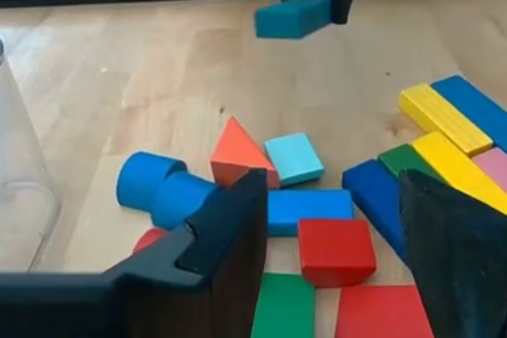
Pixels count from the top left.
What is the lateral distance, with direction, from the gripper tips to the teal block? About 0.011 m left, I think.
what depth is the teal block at That's 0.205 m.
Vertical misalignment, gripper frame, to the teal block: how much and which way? A correction of 0.033 m up.
